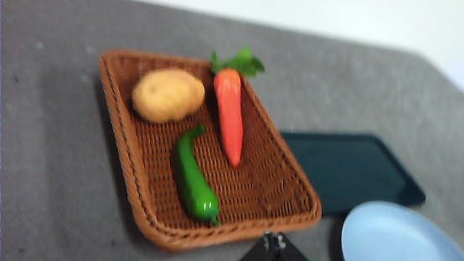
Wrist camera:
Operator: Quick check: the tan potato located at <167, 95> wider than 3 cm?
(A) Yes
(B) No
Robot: A
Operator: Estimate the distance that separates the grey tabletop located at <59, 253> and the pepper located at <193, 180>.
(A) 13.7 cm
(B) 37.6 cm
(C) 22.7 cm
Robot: A
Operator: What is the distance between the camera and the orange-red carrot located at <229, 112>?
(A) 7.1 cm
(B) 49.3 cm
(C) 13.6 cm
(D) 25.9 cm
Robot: B
